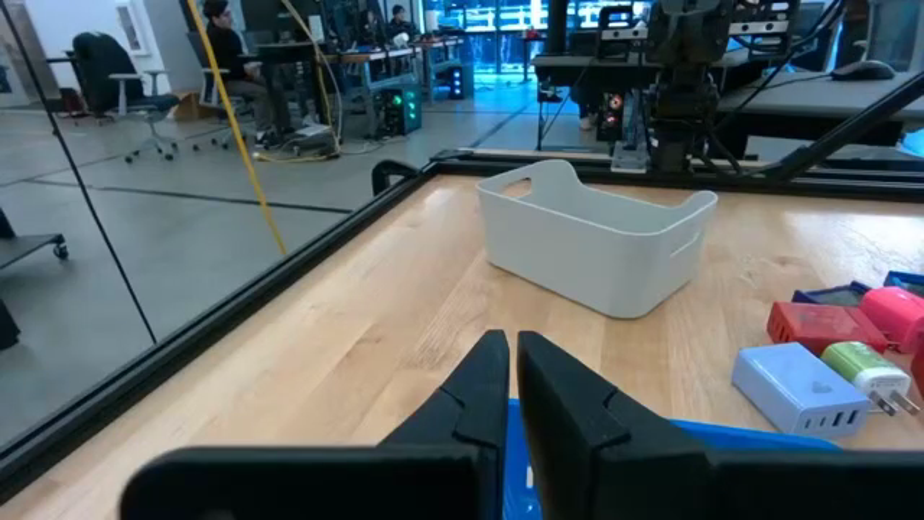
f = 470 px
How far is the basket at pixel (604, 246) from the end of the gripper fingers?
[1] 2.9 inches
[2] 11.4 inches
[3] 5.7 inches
[2]
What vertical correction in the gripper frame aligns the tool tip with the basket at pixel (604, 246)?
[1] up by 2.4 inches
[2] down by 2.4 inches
[2]
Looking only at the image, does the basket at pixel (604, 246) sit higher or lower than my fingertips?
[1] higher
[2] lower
[1]
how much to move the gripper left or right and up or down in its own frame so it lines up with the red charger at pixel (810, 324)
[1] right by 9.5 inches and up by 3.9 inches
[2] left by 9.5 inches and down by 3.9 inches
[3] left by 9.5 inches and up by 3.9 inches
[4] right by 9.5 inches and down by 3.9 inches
[4]
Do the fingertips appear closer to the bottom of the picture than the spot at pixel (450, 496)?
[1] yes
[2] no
[2]
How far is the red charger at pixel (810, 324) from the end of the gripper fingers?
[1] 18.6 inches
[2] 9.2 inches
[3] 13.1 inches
[3]
